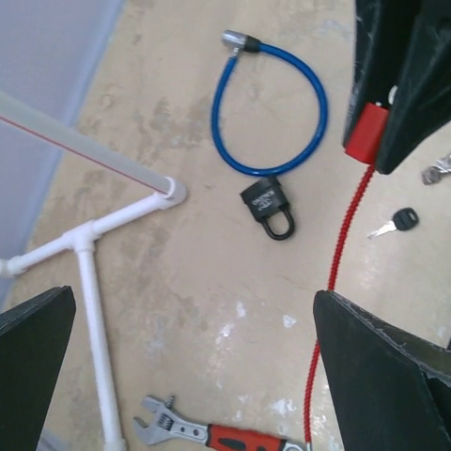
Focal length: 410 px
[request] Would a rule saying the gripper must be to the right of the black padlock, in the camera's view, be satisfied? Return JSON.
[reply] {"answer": "no"}
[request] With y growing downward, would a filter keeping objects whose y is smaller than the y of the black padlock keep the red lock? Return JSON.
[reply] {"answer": "yes"}
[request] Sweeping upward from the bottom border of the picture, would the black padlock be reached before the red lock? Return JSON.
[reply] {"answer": "yes"}
